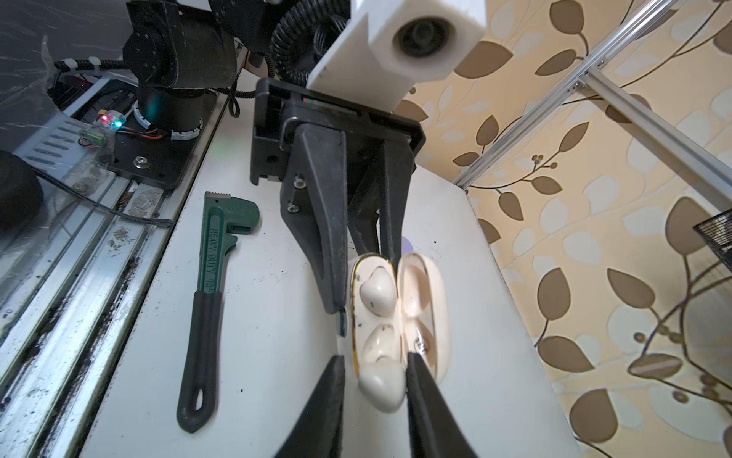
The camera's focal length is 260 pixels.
- So how far is the point at (x=89, y=347) from the point at (x=119, y=150)? [cm]
= 19
- Estimate the camera's range to the point at (x=119, y=150). [cm]
= 28
- From the camera, how far is the point at (x=95, y=350)? [cm]
= 20
